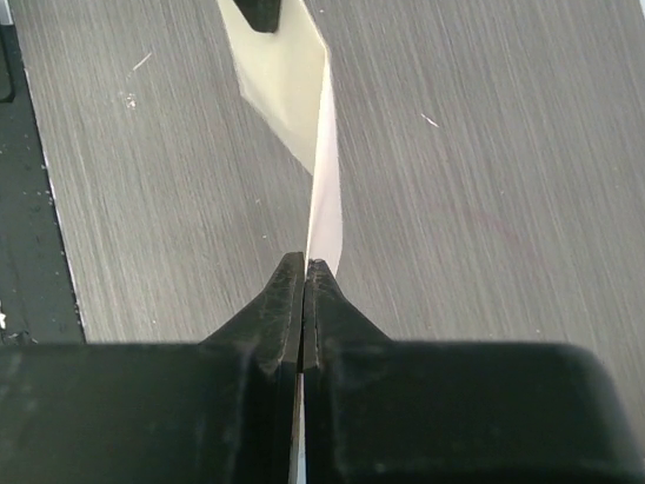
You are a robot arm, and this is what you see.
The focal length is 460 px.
(1) Need the left-right offset of the paper at (283, 68) wrt the fingertips. Roughly is fine. Spell it out.
Solution: One centimetre left.
(2) Range to the paper at (283, 68)? Roughly is fine. Spell it out.
Solution: Nineteen centimetres.
